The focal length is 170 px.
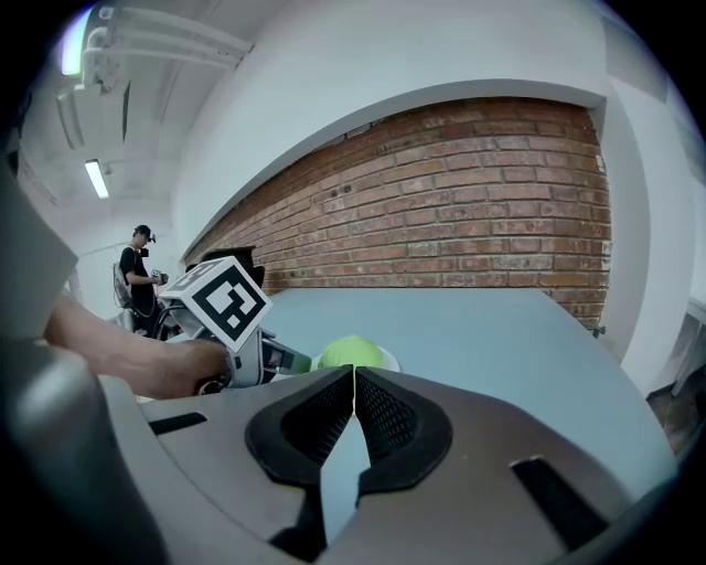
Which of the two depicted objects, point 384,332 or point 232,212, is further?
point 232,212

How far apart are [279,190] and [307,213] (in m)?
0.26

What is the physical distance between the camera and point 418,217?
546mm

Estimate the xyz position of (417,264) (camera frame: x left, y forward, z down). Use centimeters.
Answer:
(-22.8, 59.2, -7.0)

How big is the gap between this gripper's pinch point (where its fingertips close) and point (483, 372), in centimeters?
23.5

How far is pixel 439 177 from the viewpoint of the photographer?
47.1cm

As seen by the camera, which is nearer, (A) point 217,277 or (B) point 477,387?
(A) point 217,277

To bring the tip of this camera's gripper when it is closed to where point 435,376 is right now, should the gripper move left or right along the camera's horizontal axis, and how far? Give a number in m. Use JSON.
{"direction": "right", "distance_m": 0.128}

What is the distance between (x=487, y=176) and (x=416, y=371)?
602mm

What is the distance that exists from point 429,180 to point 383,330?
512 mm

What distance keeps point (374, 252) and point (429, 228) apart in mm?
229

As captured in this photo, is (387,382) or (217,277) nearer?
(387,382)

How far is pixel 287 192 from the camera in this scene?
0.80 metres

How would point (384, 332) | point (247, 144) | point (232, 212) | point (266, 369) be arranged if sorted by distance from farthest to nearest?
point (232, 212)
point (247, 144)
point (384, 332)
point (266, 369)

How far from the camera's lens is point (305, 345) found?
0.36 metres

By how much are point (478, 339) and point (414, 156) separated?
0.60 m

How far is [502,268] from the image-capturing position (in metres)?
0.45

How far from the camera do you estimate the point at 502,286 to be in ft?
1.51

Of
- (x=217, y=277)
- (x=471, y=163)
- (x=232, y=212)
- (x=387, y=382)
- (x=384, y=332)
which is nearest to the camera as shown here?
(x=387, y=382)

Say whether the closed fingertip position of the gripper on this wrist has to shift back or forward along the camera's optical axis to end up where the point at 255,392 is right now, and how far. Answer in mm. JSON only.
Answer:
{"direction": "back", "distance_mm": 42}

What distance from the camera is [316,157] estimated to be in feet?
2.16

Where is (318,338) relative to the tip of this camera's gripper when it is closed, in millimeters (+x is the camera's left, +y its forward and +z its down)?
(85, 285, 81)

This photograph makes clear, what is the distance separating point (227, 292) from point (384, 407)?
5.59 inches

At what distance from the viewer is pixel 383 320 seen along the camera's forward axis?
1.398 ft

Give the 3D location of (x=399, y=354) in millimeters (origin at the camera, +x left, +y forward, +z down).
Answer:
(-81, 288, 132)

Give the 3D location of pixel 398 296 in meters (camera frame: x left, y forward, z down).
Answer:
(-0.150, 0.570, 0.045)

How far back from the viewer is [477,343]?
262 millimetres
